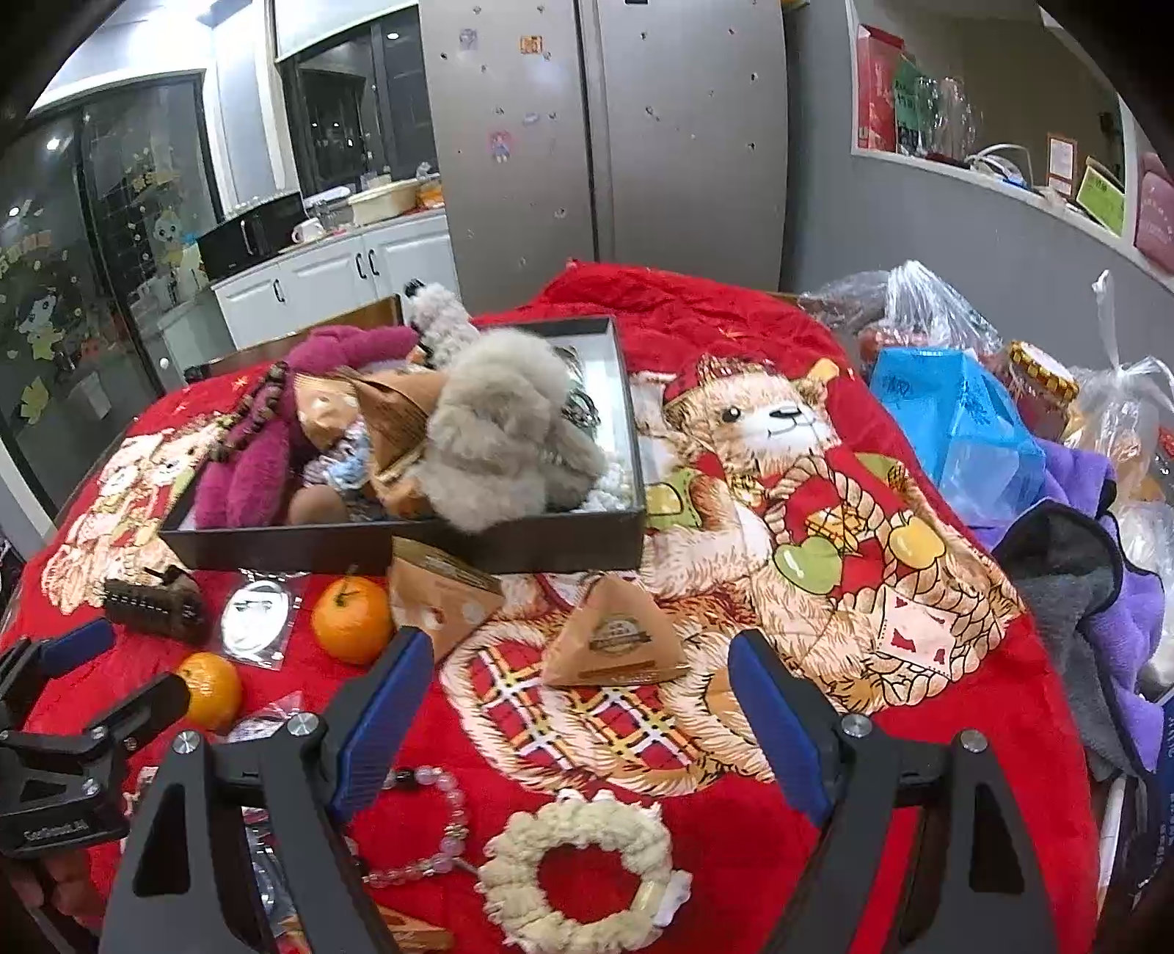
Tell me how far into the scene the pale fluffy toy at (438, 316) sits, measured from the camera.
1) 22.0 cm
2) 12.9 cm
Answer: 1)
narrower than 10 cm, the beige fluffy plush at (503, 455)?
1) Yes
2) No
Answer: 1)
Give the depth of the brown paper snack packet at (617, 641) relative to the camera.
1) 72.5 cm
2) 33.4 cm
3) 157.7 cm
4) 15.3 cm
Answer: 4)
